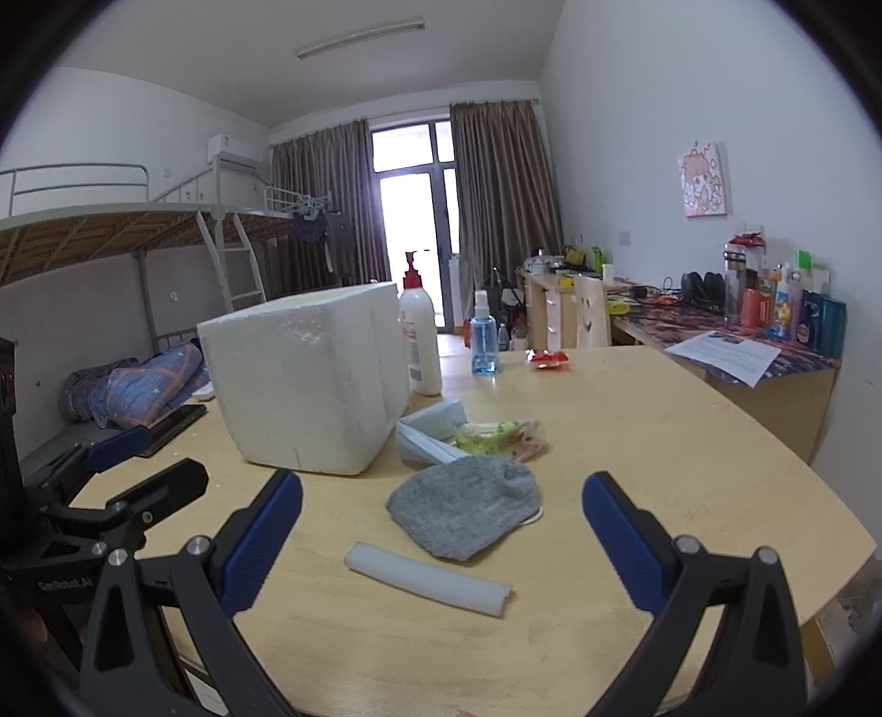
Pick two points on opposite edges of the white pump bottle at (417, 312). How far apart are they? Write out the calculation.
Real span ≈ 19.6 cm
Edges: (409, 254), (429, 396)
Apparent span = √((429 - 409)² + (396 - 254)²) = 143 px
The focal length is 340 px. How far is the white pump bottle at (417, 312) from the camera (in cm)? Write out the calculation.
Distance = focal length · real span / apparent span = 340 · 19.6 / 143 = 46.6 cm
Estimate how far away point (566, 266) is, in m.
2.631
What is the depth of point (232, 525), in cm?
7.3
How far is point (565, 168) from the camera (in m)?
2.723
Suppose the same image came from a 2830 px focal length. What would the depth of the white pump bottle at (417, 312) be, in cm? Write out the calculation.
Distance = focal length · real span / apparent span = 2830 · 19.6 / 143 = 387.9 cm
